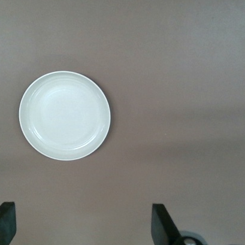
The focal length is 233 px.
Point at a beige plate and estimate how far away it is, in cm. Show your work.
Position in the image: (65, 115)
Edge pixels: (19, 115), (110, 115)
Size in pixels = 110 - 19 = 91 px
True size ~ 19.9 cm
Distance = focal length * true size / size in pixels = 233 * 19.9 / 91 = 51.0 cm
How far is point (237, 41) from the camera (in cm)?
48.5
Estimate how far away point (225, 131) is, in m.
0.531
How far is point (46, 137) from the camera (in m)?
0.531
